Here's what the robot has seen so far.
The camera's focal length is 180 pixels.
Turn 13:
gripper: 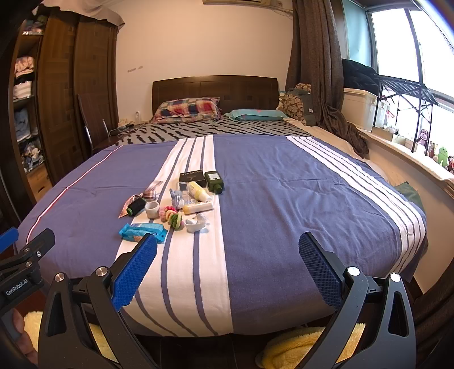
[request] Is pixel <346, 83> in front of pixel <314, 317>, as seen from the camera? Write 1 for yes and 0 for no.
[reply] 0
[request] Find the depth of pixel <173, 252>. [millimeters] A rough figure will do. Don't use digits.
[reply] Two hundred seventy-two millimetres
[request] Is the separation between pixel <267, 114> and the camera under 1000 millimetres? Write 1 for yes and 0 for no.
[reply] 0
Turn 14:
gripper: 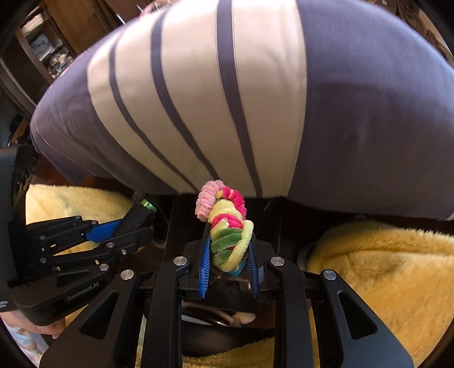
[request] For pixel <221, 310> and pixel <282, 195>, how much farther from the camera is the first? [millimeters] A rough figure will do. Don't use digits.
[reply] One hundred two millimetres
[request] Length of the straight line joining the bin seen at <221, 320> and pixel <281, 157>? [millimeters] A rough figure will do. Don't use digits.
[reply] Three hundred ninety-six millimetres
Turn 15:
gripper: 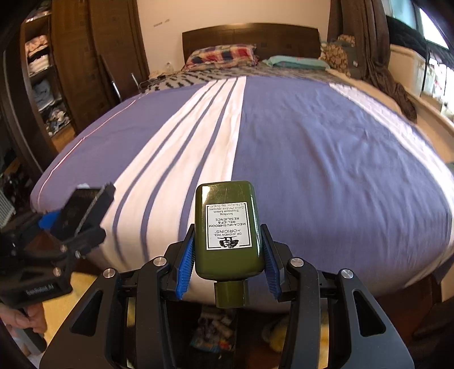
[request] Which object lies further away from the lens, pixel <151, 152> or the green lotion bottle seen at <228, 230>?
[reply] Pixel <151, 152>
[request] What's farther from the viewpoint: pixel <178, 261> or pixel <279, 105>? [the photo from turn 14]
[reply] Pixel <279, 105>
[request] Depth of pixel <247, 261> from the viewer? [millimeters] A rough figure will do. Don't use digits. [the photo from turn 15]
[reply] Ninety-one millimetres
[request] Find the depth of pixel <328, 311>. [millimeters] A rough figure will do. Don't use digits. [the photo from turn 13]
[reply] Two hundred eighteen millimetres
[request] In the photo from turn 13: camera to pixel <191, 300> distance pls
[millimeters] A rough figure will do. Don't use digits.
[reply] Two hundred twenty-four millimetres
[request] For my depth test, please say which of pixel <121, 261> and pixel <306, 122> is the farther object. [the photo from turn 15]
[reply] Pixel <306, 122>
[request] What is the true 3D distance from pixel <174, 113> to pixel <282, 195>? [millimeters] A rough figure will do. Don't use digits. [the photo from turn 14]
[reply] One hundred eighty-six millimetres
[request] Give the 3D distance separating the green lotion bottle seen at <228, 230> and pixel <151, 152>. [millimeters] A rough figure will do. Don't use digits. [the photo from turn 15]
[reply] Two hundred seventy-four millimetres
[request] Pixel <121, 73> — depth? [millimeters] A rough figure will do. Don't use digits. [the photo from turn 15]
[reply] One thousand two hundred fifty-five millimetres
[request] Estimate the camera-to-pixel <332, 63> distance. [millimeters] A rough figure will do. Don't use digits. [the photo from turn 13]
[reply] Nine hundred eighty millimetres
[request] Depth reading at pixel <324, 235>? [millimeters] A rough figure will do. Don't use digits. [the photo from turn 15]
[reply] One hundred fifty-six millimetres
